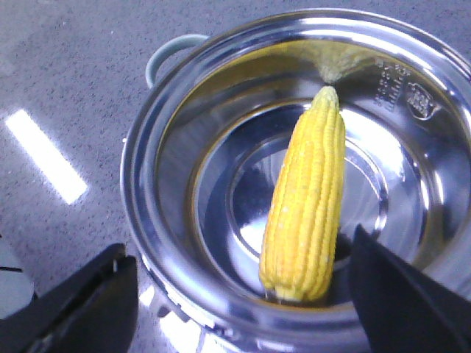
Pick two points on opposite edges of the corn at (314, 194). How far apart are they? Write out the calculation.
Real span ~ 4.7 cm
Opposite edges: (275, 189), (341, 198)
Apparent span = sqrt((341 - 275)**2 + (198 - 189)**2) = 67 px
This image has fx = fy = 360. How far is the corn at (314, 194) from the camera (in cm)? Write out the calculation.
Depth = focal length * real span / apparent span = 360 * 4.7 / 67 = 25.3 cm
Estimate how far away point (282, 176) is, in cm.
27.3
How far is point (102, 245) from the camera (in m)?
0.367
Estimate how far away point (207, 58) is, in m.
0.278
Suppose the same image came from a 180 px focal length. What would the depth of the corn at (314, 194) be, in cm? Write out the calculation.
Depth = focal length * real span / apparent span = 180 * 4.7 / 67 = 12.6 cm
